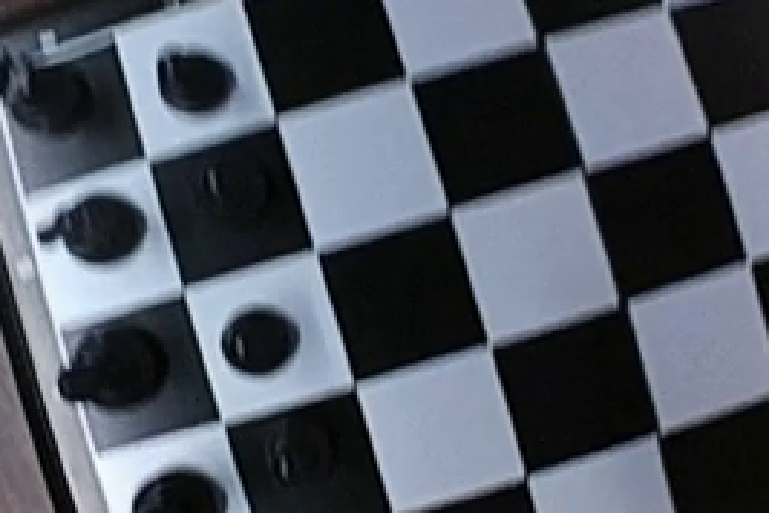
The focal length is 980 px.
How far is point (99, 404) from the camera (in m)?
0.218
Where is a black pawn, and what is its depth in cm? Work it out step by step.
Pixel: (122, 367)
Endpoints: (70, 367), (165, 367)
Size in pixels = 165 - 70 = 95 px
Physical size: about 2.2 cm
Depth = focal length * physical size / size in pixels = 980 * 2.2 / 95 = 22.7 cm
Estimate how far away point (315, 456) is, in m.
0.215
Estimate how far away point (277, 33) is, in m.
0.224
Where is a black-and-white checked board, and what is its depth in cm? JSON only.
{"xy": [626, 367], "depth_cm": 21.4}
